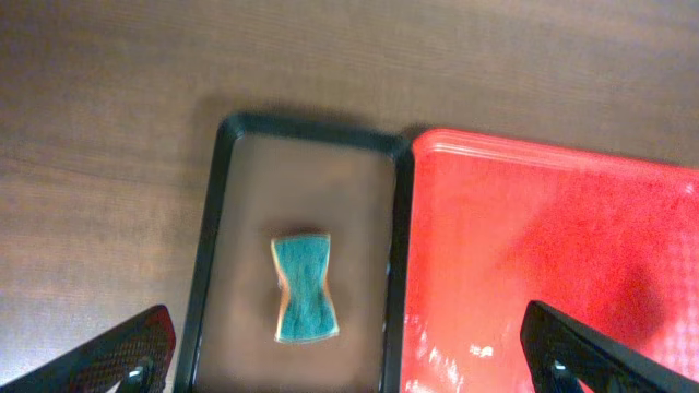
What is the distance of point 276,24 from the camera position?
0.40 m

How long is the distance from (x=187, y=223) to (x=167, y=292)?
6.6cm

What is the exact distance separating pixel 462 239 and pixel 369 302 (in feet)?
0.40

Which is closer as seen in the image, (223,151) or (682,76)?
(223,151)

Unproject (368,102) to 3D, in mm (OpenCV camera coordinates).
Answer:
(20, -107, 399)

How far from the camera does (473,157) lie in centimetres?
40.7

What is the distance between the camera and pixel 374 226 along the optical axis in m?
0.37

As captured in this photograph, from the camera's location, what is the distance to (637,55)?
18.97 inches

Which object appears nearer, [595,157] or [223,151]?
[223,151]

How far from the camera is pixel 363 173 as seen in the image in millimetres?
378

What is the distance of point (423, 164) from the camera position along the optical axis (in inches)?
15.51

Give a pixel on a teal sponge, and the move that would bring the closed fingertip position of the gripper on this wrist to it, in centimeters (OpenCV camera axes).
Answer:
(304, 289), offset (-4.1, 5.0, 22.6)

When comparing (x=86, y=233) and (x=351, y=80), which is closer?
(x=86, y=233)

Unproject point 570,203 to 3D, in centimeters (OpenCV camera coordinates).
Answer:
(26.1, 0.7, 41.8)

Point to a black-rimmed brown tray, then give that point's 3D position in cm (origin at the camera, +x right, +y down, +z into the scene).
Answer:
(218, 218), at (-12.7, 2.1, 34.2)

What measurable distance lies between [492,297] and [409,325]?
9.7cm

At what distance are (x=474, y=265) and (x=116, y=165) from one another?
377 mm

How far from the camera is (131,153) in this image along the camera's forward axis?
345 mm

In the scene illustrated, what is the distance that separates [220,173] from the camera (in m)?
0.34
